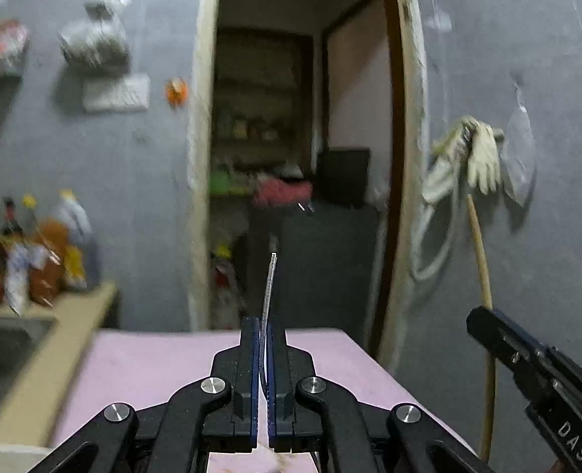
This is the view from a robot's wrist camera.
Query: Judge whether the spot at pixel 425,312 lies more than 20 inches away from the camera. (yes/no)
Result: Yes.
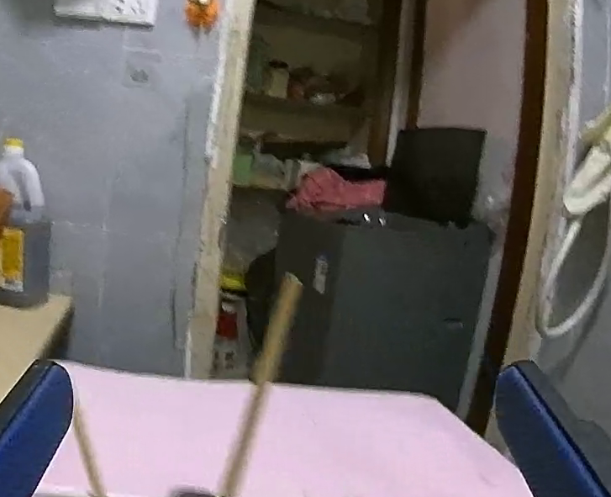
Query: Judge whether the spot at pixel 230,7 lies more than 14 inches away from the camera. (yes/no)
Result: Yes.
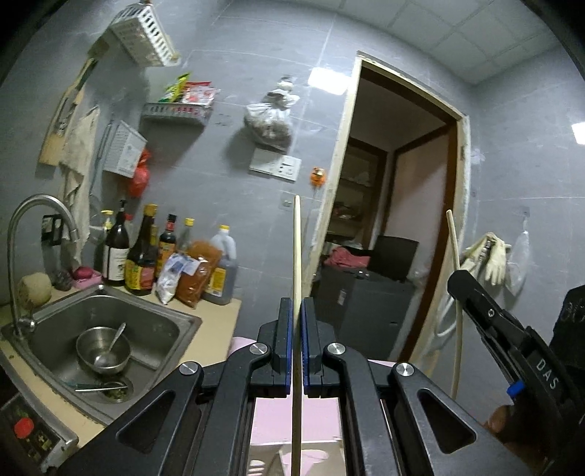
Query: Judge whether the spot at pixel 346,301 lies more than 30 inches away from the camera. (yes/no)
Result: Yes.
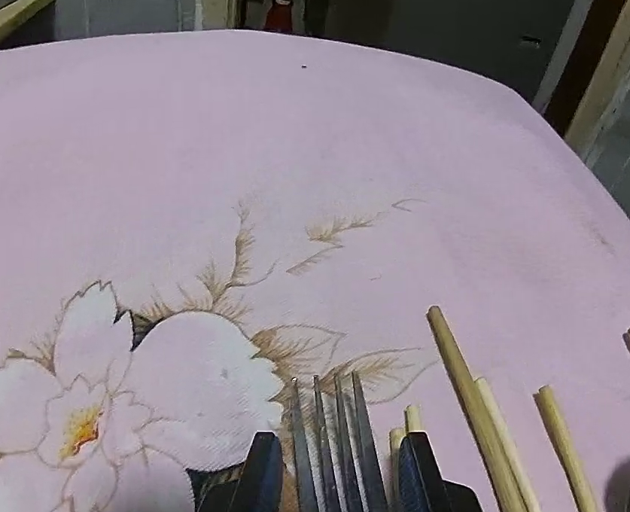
Query: Judge whether the spot at pixel 169,92 lies more than 6 inches away from the camera. (yes/no)
Result: Yes.
